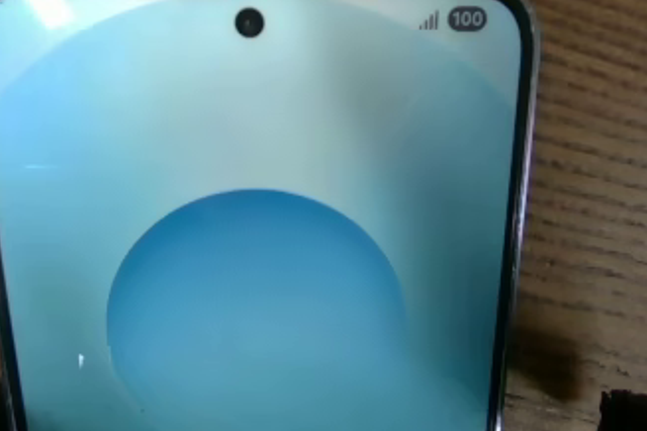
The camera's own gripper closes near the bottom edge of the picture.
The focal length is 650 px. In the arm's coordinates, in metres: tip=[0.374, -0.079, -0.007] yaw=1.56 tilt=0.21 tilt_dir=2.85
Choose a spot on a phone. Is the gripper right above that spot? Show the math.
Phone: at (256, 275)
Going straight down, the gripper lands at: (309, 424)
Offset right in the image ≈ -0.008 m
Offset up in the image ≈ 0.024 m
Image right, in the arm's axes = (cos(yaw), sin(yaw)) = (cos(1.56), sin(1.56)) = (0.011, 1.000)
Image up, in the arm's axes = (-sin(yaw), cos(yaw)) = (-1.000, 0.011)
Move = offset right · image right + offset up · image up = -0.008 · (0.011, 1.000) + 0.024 · (-1.000, 0.011) = (-0.024, -0.008) m
Goal = tip + move = (0.374, -0.079) + (-0.024, -0.008) = (0.350, -0.087) m
Length of the move = √((-0.024)² + (-0.008)²) = 0.025 m
Lined up (within 0.02 m)? 0.025 ≥ 0.02, so no
